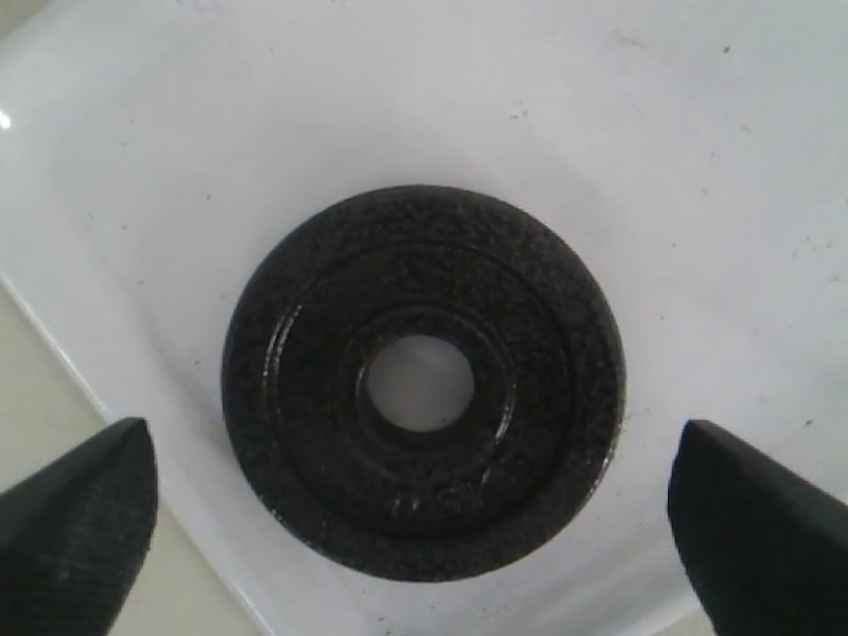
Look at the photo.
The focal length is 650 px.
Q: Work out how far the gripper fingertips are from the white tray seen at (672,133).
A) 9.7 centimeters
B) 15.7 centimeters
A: A
